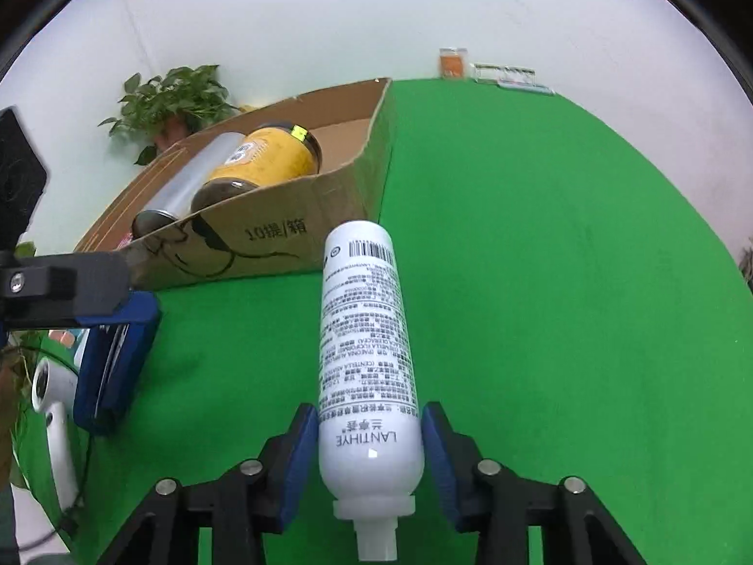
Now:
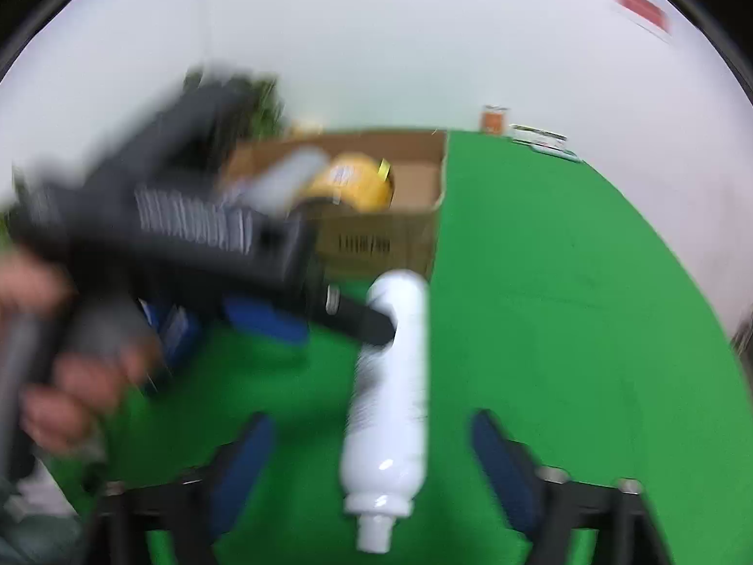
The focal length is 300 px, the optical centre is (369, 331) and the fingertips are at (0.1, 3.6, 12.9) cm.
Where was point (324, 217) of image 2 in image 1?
[218, 204]
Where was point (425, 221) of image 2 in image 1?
[337, 183]
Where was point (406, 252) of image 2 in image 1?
[326, 226]
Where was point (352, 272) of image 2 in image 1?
[273, 264]
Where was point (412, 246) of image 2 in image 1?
[330, 217]
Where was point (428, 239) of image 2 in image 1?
[349, 205]
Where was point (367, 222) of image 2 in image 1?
[268, 198]
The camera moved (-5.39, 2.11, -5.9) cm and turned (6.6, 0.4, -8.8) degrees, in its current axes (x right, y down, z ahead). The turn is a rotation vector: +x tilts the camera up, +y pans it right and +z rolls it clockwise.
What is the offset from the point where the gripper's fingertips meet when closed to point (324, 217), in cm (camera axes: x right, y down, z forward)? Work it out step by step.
Same point in image 1: (218, 204)
Lens distortion: too large to triangulate
Estimated depth ≈ 22.5 cm
Right of the camera ≈ -3.6 cm
Down from the camera ≈ -9.1 cm
Offset = (right, down, depth) − fingertips = (-3.6, -9.1, 22.5) − (0.1, 3.6, 12.9) = (-3.7, -12.7, 9.6) cm
If I closed now, would that point be between the fingertips? no
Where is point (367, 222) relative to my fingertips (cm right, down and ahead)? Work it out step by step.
Same point in image 1: (268, 198)
Lens distortion: too large to triangulate
Estimated depth ≈ 22.3 cm
Right of the camera ≈ -0.1 cm
Down from the camera ≈ -8.5 cm
Offset = (right, down, depth) − fingertips = (-0.1, -8.5, 22.3) − (0.1, 3.6, 12.9) = (-0.2, -12.1, 9.4) cm
If I closed now, would that point be between the fingertips? no
